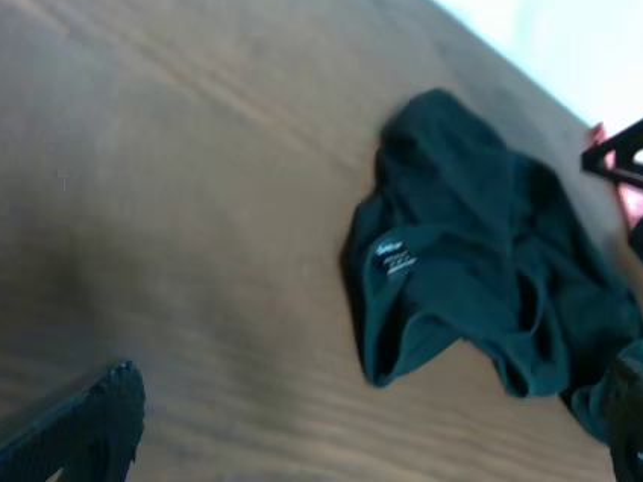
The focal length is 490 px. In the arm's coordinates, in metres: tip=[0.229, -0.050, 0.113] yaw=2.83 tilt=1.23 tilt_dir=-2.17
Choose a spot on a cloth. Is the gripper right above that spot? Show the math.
Cloth: pixel (476, 267)
Where the gripper would land: (135, 478)
Offset right in the picture ≈ 0.187 m
Offset up in the picture ≈ 0.152 m
Picture right, in the arm's axes = (cos(yaw), sin(yaw)) = (cos(2.83), sin(2.83)) = (-0.952, 0.307)
Picture up, in the arm's axes = (-sin(yaw), cos(yaw)) = (-0.307, -0.952)
Move = offset right × picture right + offset up × picture up = 0.187 × (-0.952, 0.307) + 0.152 × (-0.307, -0.952) = (-0.225, -0.087) m
New position = tip + move = (0.229, -0.050) + (-0.225, -0.087) = (0.004, -0.137) m
Length of the move = √((-0.225)² + (-0.087)²) = 0.241 m
Lined up (within 0.02 m)? 0.241 ≥ 0.02, so no
